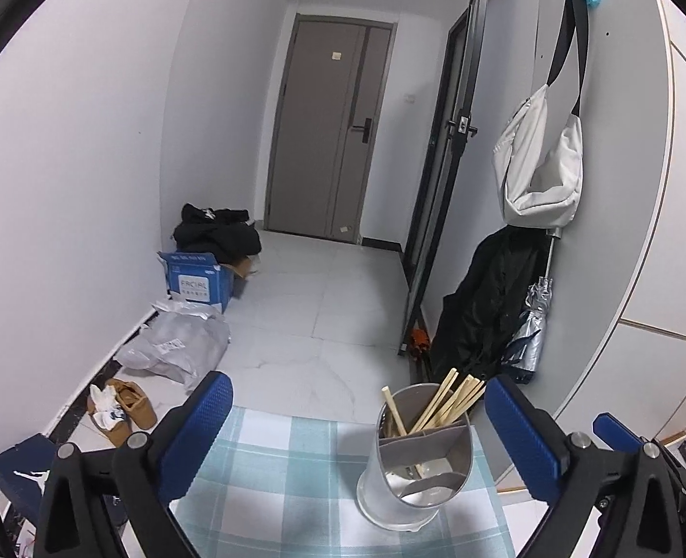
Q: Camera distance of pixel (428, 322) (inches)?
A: 54.2
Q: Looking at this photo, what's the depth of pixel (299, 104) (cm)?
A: 217.9
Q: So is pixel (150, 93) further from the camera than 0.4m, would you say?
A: Yes.
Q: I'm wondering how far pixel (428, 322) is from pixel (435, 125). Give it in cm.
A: 145.0
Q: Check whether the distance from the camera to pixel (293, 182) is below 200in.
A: Yes.
